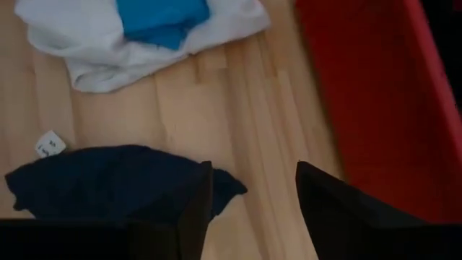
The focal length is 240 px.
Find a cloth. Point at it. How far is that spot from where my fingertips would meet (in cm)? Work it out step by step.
Where the fingertips would meet: at (255, 171), depth ≈ 10.9 cm
Cloth: at (159, 21), depth ≈ 34.3 cm
Ahead = object depth - fingertip depth = 34.3 - 10.9 = 23.4 cm
Right of the fingertips ≈ -11.8 cm
Down from the fingertips ≈ -18.0 cm
Distance = √(ahead² + right² + down²) = √(23.4² + (-11.8)² + (-18.0)²) = 31.8 cm
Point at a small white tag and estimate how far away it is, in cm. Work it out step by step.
Location: (50, 145)
Edge pixels: (42, 136), (55, 154)
Size in pixels = √((55 - 42)² + (154 - 136)²) = 22 px
True size ≈ 3.5 cm
Distance = focal length × true size / size in pixels = 240 × 3.5 / 22 = 38.2 cm
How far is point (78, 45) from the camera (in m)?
0.34
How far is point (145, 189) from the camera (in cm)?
37.7
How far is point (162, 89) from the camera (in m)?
0.41
